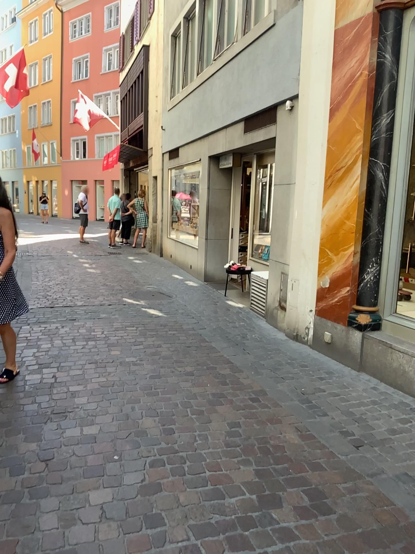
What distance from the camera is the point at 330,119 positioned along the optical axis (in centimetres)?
419

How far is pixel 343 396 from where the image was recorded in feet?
11.5

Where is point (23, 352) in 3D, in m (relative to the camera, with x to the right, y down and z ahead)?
(-1.65, 0.69, 4.12)

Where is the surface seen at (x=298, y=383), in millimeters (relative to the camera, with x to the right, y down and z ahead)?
(733, 877, 3758)

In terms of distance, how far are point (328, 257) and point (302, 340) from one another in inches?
40.6

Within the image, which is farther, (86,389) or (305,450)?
(86,389)

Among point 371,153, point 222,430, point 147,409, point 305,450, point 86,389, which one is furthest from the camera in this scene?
point 371,153

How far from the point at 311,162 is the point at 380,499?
10.4 feet

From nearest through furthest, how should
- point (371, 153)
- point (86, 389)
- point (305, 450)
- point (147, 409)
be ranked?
point (305, 450) < point (147, 409) < point (86, 389) < point (371, 153)

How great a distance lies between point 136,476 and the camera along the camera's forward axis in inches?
92.8

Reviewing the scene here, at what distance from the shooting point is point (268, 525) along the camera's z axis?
204 centimetres

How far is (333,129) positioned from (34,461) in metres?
3.52

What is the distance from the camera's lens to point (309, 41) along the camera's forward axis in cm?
446

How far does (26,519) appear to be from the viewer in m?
2.05

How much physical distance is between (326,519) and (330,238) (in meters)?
2.68

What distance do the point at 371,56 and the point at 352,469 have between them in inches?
128

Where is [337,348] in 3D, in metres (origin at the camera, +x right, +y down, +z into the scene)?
(1.20, 0.68, 4.29)

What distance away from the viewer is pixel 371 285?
4.14 meters

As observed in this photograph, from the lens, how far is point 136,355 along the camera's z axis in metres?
4.23

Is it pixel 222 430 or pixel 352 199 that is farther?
pixel 352 199

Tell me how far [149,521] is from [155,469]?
15.5 inches

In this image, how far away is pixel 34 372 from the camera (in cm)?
370

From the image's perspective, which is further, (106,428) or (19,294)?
(19,294)
